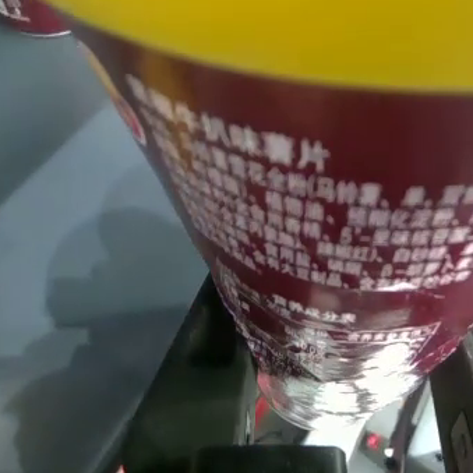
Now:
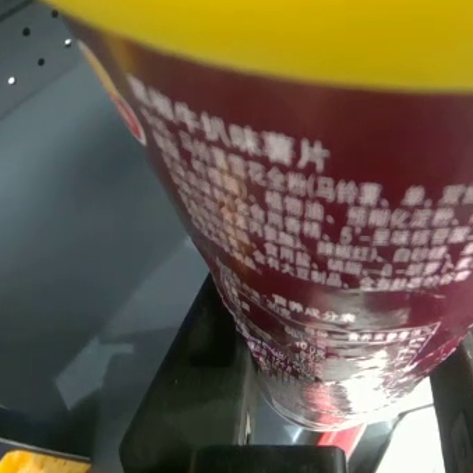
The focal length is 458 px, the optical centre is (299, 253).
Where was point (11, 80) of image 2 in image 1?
out of view
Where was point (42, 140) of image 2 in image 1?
out of view
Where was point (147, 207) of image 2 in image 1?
[14, 109]
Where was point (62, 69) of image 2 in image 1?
out of view
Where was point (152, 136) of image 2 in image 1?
on the gripper
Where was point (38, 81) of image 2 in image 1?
out of view
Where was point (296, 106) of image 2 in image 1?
on the gripper
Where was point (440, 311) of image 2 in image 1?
on the gripper
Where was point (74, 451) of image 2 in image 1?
out of view
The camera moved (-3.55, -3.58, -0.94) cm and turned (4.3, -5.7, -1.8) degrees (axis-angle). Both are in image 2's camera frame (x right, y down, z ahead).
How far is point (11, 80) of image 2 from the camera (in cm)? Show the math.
Match in image 1: out of view, so can't triangulate
Depth by eye ~ 30.8 cm
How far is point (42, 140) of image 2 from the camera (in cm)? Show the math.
Match in image 1: out of view, so can't triangulate
Depth by eye ~ 29.0 cm
